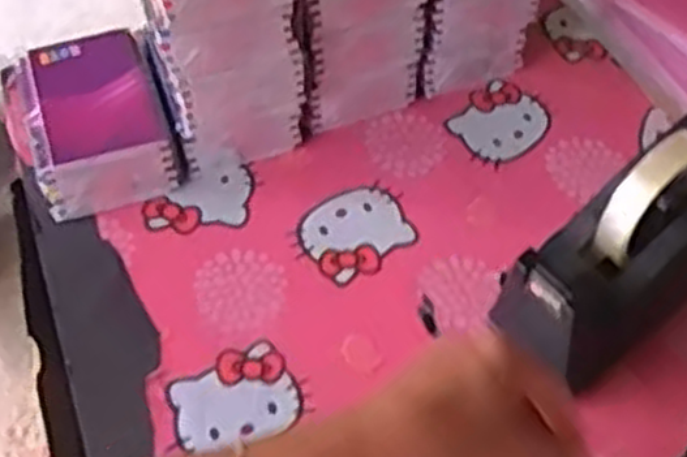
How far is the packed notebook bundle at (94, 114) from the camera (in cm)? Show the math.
Endpoints: (61, 42), (116, 209)
True span ≈ 13.4 cm
Apparent span = √((116 - 61)² + (209 - 42)²) = 176 px
Focal length ≈ 970 px
Distance from the camera = focal length · true span / apparent span = 970 · 13.4 / 176 = 73.9 cm
